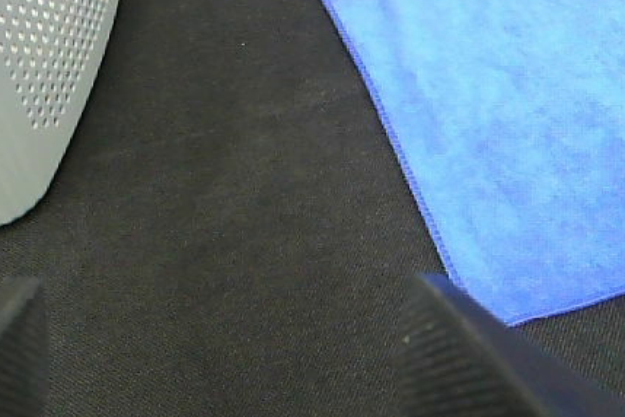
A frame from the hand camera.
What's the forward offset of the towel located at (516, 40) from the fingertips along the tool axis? 0.388 m
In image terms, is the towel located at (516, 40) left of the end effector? no
